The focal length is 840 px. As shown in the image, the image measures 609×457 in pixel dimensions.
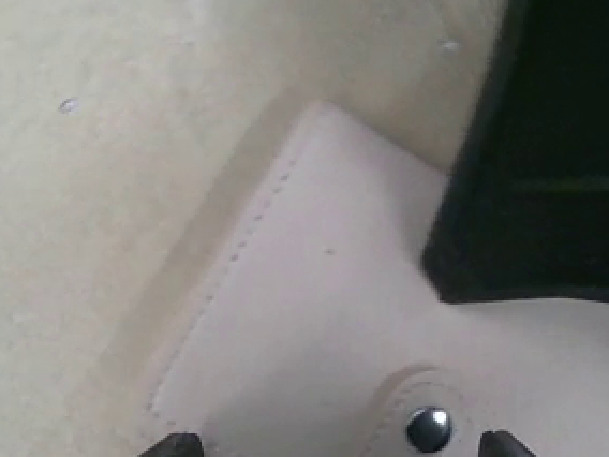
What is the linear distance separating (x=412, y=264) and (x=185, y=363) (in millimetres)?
49

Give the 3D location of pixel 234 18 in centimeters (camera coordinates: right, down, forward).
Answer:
(-1.4, -4.2, 17.6)

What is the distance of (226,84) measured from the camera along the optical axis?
0.18m

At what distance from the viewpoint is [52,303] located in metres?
0.17

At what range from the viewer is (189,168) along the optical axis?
0.17 m

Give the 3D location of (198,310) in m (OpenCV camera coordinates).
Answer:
(-0.021, 0.016, 0.165)

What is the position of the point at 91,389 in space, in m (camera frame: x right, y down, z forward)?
(-0.043, 0.033, 0.172)

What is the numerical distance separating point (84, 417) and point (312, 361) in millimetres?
48

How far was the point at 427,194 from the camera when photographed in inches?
6.71

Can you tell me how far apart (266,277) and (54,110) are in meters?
0.05

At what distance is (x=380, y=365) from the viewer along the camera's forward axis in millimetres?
166

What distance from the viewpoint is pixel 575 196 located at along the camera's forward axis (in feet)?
0.43

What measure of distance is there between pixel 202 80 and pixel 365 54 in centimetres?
3.4

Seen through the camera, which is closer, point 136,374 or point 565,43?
point 565,43

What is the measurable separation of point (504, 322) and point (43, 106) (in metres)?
0.10

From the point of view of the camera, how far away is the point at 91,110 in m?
0.17

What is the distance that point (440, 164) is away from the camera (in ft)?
0.60

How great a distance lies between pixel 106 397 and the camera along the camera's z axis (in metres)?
0.17

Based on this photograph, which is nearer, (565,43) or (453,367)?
(565,43)

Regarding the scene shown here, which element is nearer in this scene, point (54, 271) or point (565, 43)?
point (565, 43)

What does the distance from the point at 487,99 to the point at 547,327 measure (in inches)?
2.66
